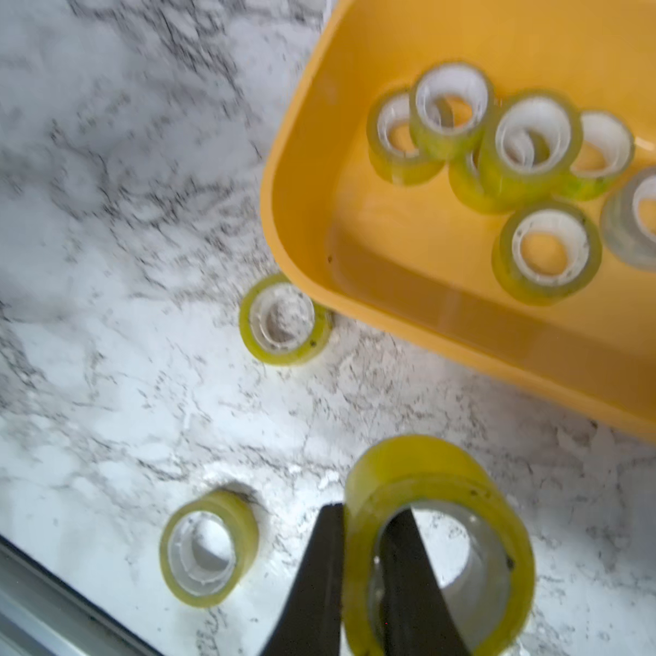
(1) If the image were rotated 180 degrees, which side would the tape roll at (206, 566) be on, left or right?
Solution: right
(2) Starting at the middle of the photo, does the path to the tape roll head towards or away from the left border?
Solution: towards
